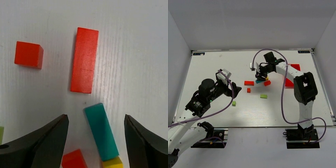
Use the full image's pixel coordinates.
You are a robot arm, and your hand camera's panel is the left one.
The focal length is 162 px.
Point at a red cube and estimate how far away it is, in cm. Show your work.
Pixel: (28, 54)
Edges: (27, 67), (30, 42)
Apparent span = sqrt((30 - 27)^2 + (67 - 42)^2) = 25 px
True span ≈ 2.7 cm
Depth = focal length * true span / apparent span = 162 * 2.7 / 25 = 17.5 cm
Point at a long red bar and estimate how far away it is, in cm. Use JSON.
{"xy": [84, 60], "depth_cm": 18.8}
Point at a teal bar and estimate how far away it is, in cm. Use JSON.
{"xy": [101, 131], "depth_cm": 21.1}
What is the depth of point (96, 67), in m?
0.215
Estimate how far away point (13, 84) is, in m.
0.200
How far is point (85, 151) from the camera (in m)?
0.222
